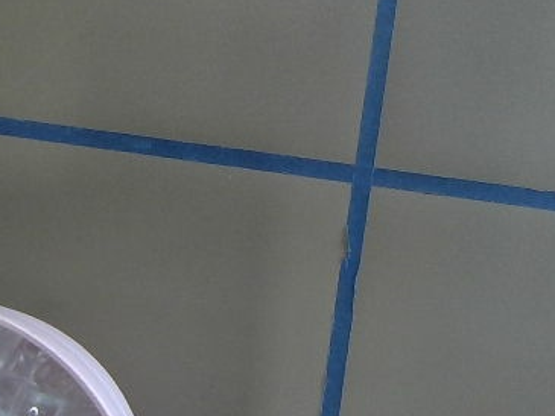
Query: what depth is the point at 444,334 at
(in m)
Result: It's about 0.374 m away.
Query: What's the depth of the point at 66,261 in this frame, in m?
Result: 0.389 m, roughly.
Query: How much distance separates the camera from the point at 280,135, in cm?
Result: About 37.8 cm from the camera.
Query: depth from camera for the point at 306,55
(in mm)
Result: Roughly 375 mm.
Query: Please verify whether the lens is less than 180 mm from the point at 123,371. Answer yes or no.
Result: no
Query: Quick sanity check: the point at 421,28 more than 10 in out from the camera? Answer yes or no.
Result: yes
